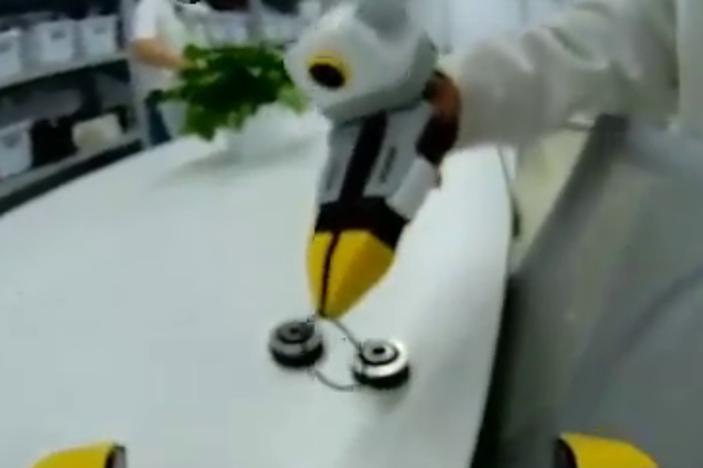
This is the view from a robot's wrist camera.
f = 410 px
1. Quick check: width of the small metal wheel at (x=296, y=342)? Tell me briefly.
Roughly 1.5 inches.
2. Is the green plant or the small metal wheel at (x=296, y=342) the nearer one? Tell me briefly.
The closer one is the small metal wheel.
